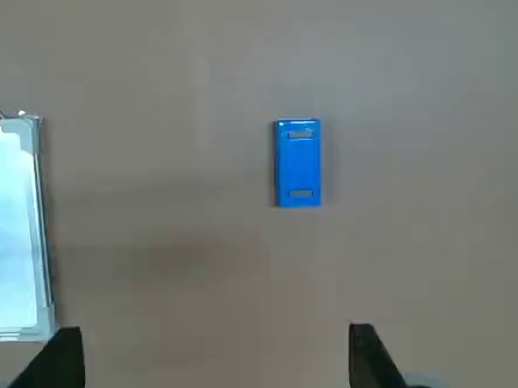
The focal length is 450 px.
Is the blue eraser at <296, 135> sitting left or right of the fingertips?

right

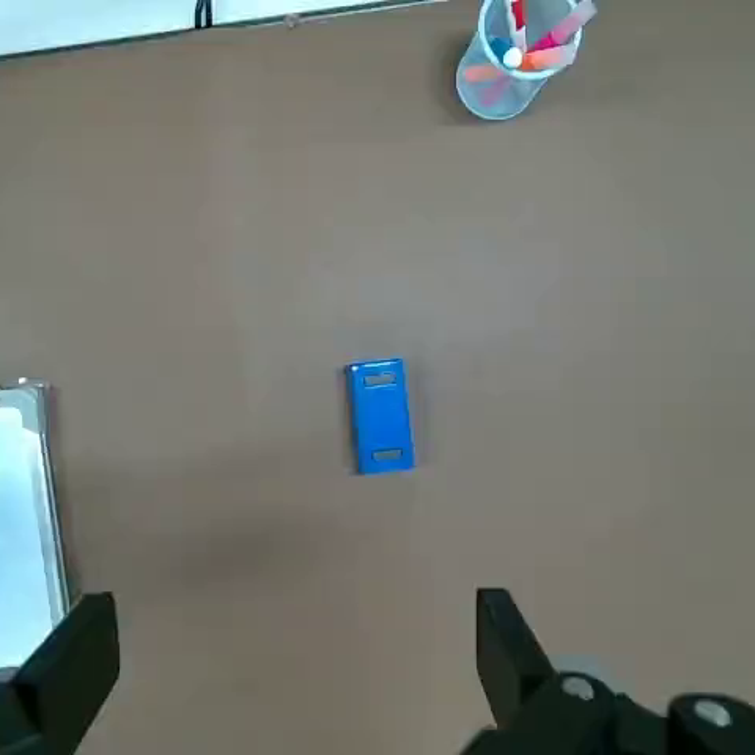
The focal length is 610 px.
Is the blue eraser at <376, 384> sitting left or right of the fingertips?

right

